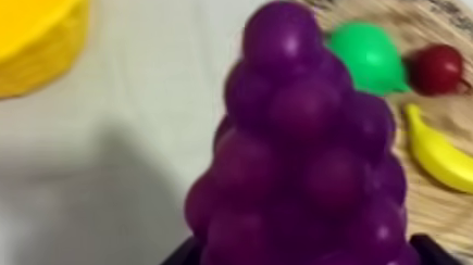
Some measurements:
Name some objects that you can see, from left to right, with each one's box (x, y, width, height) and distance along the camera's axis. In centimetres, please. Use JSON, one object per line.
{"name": "green toy fruit", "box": [328, 22, 82, 74], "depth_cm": 33.8}
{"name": "red toy fruit", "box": [407, 45, 59, 51], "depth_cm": 37.1}

